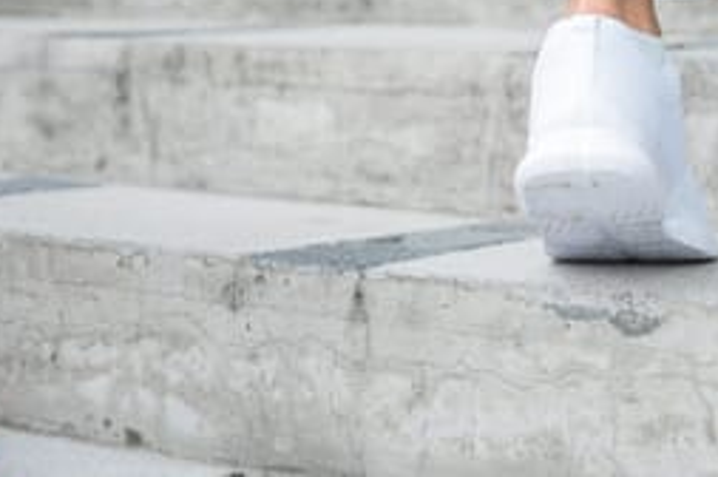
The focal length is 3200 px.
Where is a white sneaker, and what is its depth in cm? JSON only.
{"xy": [611, 149], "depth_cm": 204.2}
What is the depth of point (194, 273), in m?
2.300
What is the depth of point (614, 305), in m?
2.109
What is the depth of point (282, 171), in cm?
268.4
